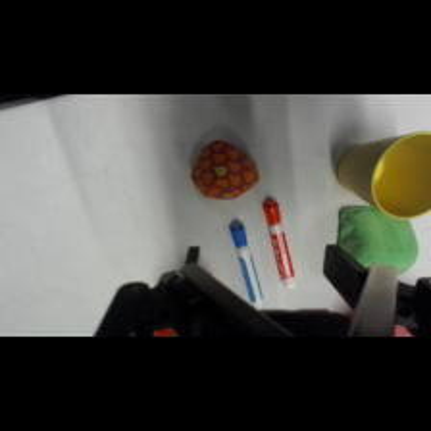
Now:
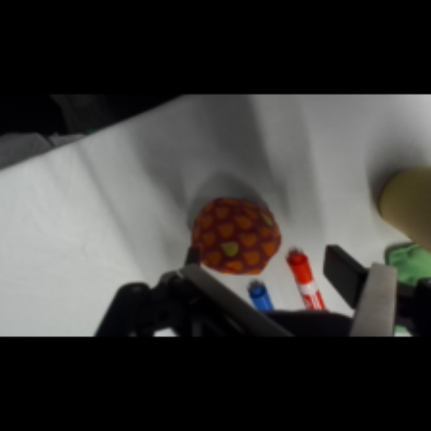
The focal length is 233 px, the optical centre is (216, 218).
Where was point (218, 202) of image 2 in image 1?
[215, 142]
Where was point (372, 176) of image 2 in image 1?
[333, 147]
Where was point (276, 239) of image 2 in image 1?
[254, 173]
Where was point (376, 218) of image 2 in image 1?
[333, 181]
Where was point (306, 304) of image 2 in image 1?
[273, 243]
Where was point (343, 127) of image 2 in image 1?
[315, 105]
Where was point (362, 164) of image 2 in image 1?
[327, 136]
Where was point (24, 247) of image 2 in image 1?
[58, 161]
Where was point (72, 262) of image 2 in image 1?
[93, 180]
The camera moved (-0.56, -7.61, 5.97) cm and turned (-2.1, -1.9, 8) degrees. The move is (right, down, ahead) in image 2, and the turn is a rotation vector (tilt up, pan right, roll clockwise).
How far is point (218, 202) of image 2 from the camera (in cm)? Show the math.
Same point in image 1: (215, 142)
Lens distortion: small
With the camera's turn undone = (215, 142) rotated by (2.1, 1.9, -8) degrees = (211, 133)
Parallax in y = 133 - 202 = -69 px
Pixels from centre = 133 - 218 = -85 px
Depth = (focal length × move down - pixels from centre × move ahead) / parallax = (233 × (-7.61) - (-85) × 5.97) / (-69) = (-1773.13 - (-507.45)) / (-69) = -1265.68 / (-69) = 18.3 cm
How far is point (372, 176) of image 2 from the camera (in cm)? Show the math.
Same point in image 1: (333, 147)
Lens distortion: small
With the camera's turn undone = (333, 147) rotated by (2.1, 1.9, -8) degrees = (332, 120)
Parallax in y = 120 - 176 = -56 px
Pixels from centre = 120 - 218 = -98 px
Depth = (focal length × move down - pixels from centre × move ahead) / parallax = (233 × (-7.61) - (-98) × 5.97) / (-56) = (-1773.13 - (-585.06)) / (-56) = -1188.07 / (-56) = 21.2 cm
